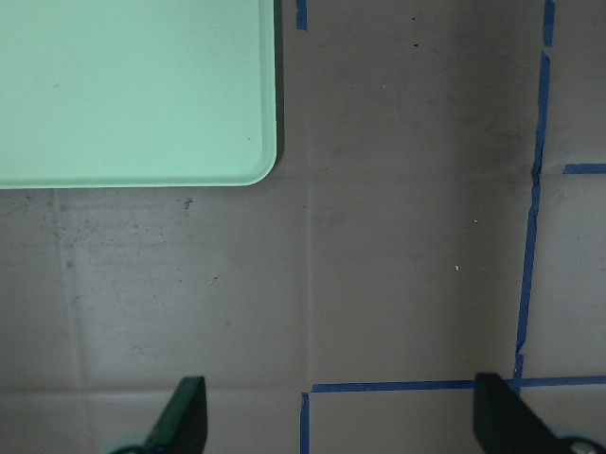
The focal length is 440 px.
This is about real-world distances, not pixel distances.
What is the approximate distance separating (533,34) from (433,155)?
0.14 m

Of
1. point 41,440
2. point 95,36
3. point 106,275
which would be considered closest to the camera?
point 95,36

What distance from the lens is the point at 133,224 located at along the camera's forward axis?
0.44 meters

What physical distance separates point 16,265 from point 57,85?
0.18 m

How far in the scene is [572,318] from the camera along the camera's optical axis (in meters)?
0.47

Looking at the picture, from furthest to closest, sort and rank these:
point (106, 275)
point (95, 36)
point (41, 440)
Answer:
1. point (41, 440)
2. point (106, 275)
3. point (95, 36)

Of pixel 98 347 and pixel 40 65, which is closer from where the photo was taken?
pixel 40 65

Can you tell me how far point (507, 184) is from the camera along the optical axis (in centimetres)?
44.3

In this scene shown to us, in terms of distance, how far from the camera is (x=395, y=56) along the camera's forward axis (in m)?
0.41

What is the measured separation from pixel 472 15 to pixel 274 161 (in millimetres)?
231

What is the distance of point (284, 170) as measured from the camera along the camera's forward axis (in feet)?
1.42

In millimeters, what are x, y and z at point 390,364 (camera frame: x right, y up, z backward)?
(94, -148, -479)

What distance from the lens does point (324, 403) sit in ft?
1.59

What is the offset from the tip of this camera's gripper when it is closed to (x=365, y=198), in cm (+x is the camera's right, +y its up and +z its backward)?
(4.9, 8.8, -28.1)

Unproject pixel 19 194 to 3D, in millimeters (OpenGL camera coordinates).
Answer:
(-278, 33, -428)

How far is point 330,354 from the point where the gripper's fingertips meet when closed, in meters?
0.32

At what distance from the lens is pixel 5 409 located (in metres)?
0.47

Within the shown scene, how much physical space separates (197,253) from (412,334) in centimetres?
24.3

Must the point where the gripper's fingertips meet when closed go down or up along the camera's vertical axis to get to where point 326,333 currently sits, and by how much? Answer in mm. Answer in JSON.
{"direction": "down", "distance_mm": 54}

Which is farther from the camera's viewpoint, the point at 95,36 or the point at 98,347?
the point at 98,347

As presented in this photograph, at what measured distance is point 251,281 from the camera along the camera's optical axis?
45.4 cm

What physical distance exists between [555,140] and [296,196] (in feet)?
0.86

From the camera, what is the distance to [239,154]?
0.43m

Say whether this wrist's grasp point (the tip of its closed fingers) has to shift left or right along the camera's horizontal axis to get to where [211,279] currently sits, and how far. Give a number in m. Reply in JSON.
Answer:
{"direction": "left", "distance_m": 0.108}

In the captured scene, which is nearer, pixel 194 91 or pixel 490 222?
pixel 194 91

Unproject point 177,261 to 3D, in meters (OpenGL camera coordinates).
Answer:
(-0.129, -0.034, -0.447)

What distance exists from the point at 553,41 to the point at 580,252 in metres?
0.21
